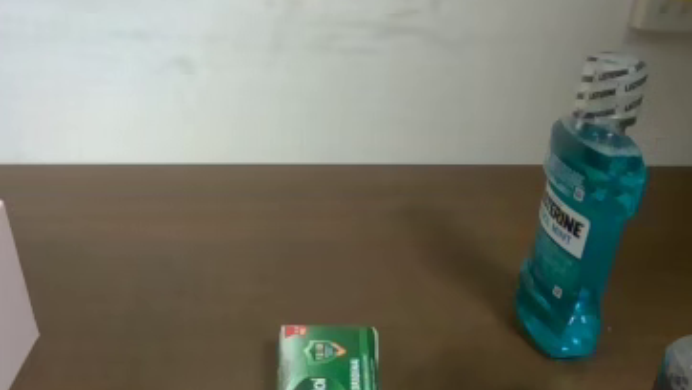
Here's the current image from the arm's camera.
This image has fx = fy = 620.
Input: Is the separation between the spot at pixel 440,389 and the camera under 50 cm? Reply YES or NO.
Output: YES.
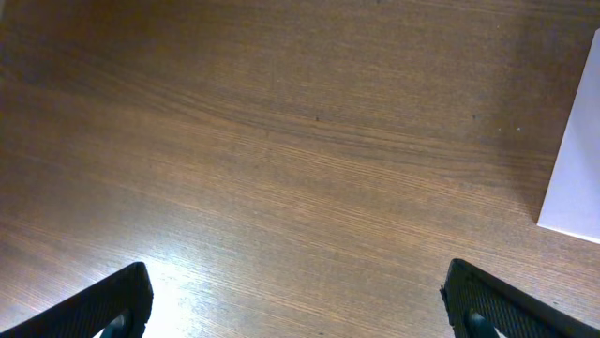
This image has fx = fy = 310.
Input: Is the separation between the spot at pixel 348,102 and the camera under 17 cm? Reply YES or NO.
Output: NO.
